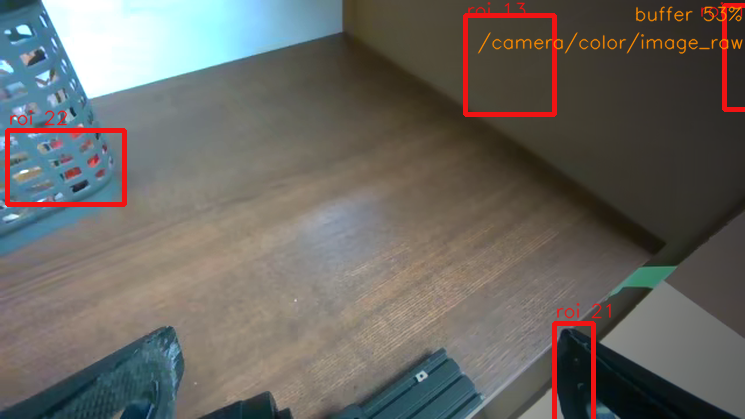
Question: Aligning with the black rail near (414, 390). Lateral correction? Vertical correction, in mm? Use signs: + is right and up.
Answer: +42, -231

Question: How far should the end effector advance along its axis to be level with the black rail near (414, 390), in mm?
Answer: 179

